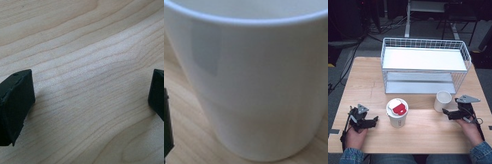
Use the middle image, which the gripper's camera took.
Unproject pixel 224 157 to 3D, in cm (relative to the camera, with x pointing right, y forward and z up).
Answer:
(-1.1, 14.8, -4.2)

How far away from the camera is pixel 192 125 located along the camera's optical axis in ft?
0.53

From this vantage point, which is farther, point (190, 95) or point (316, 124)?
point (190, 95)

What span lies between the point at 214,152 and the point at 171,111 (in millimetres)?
39

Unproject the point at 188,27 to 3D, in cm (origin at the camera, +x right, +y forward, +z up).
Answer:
(-1.5, 7.2, 1.5)

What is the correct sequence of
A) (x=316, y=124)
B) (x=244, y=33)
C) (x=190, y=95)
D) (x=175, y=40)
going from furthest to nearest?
1. (x=190, y=95)
2. (x=316, y=124)
3. (x=175, y=40)
4. (x=244, y=33)

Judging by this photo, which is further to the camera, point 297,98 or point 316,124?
point 316,124

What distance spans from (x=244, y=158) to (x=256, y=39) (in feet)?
0.31

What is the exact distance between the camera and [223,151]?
15.0 cm

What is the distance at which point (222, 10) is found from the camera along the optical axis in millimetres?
127

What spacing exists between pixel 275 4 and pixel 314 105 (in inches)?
2.22

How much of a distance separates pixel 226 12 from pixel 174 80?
0.07 metres

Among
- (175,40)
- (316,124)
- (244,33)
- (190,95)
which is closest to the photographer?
(244,33)

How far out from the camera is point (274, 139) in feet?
0.39

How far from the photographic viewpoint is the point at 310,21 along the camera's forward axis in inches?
2.52

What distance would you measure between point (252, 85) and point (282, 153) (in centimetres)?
6.4

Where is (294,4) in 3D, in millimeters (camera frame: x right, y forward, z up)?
(24, 127, 39)

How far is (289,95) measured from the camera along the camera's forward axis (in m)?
0.09

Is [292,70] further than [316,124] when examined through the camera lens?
No

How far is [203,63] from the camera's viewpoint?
84mm

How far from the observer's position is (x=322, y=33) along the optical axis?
0.228 feet

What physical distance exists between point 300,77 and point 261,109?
0.02 m

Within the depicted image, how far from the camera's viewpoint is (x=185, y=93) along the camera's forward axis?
17.4 cm
